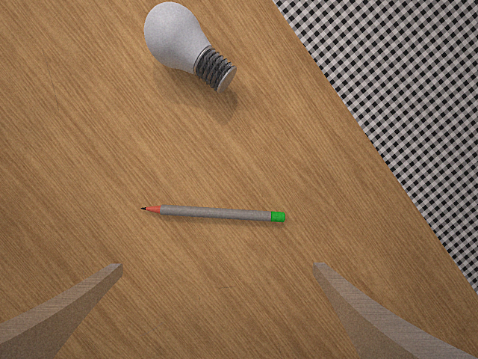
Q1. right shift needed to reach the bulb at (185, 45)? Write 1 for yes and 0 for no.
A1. 0

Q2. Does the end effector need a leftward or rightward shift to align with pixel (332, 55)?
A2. I'm going with right.

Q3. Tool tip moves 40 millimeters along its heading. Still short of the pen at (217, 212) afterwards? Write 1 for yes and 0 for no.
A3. 1

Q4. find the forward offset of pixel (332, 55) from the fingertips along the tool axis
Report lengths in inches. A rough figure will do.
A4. Looks like 4 inches.

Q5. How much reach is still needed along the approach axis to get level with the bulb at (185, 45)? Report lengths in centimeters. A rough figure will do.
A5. Something like 6 centimeters.

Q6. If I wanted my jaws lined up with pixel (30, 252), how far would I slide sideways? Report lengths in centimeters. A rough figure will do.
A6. For pixel (30, 252): 19 centimeters left.

